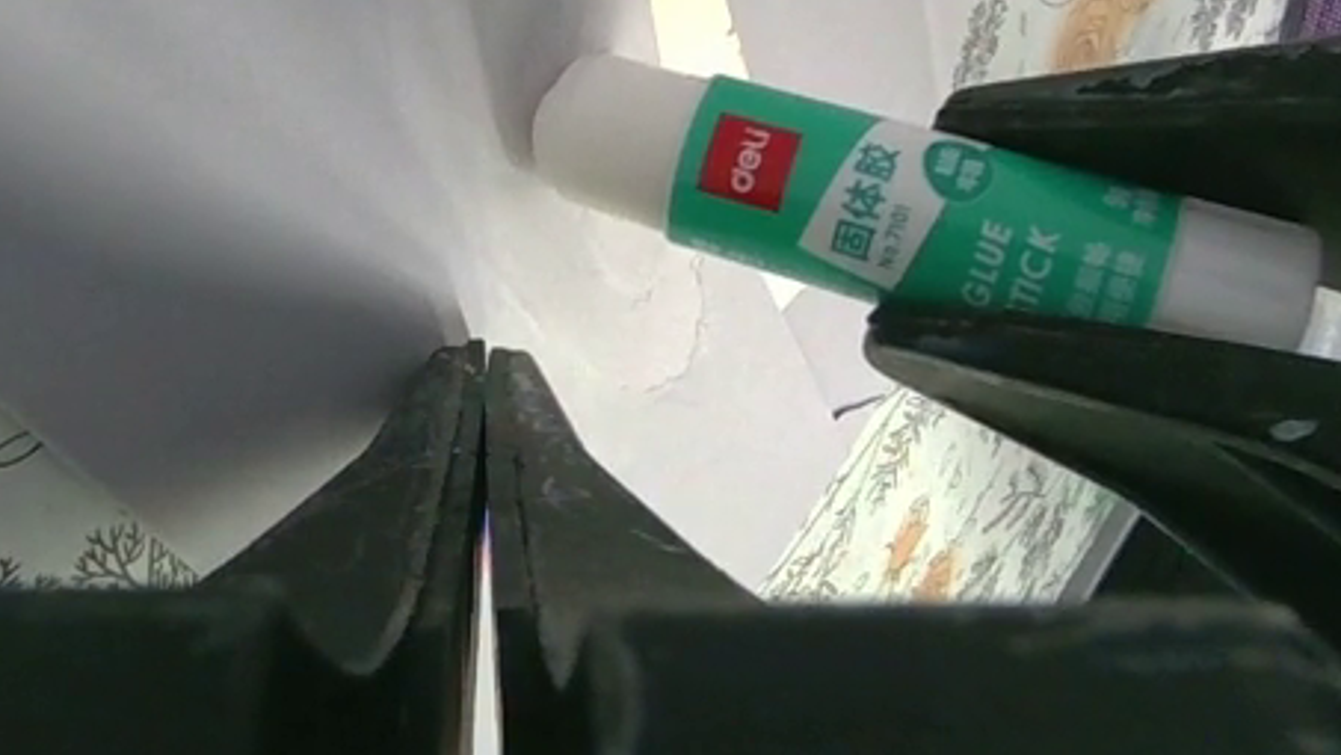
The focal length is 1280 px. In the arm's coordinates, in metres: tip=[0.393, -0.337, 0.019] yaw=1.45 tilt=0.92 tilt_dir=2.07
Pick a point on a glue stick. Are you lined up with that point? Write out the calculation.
Glue stick: at (848, 199)
Where the gripper would land if lowered vertically: (448, 356)
Gap right in the image: about 0.016 m
Gap up in the image: about 0.027 m
Image right, in the arm's axes = (cos(yaw), sin(yaw)) = (cos(1.45), sin(1.45)) = (0.121, 0.993)
Image up, in the arm's axes = (-sin(yaw), cos(yaw)) = (-0.993, 0.121)
Move = gap right * image right + gap up * image up = 0.016 * (0.121, 0.993) + 0.027 * (-0.993, 0.121) = (-0.025, 0.019) m
Goal = tip + move = (0.393, -0.337) + (-0.025, 0.019) = (0.368, -0.318) m
Length of the move = sqrt((-0.025)^2 + 0.019^2) = 0.031 m
Lined up (within 0.02 m)? 0.031 >= 0.02, so no
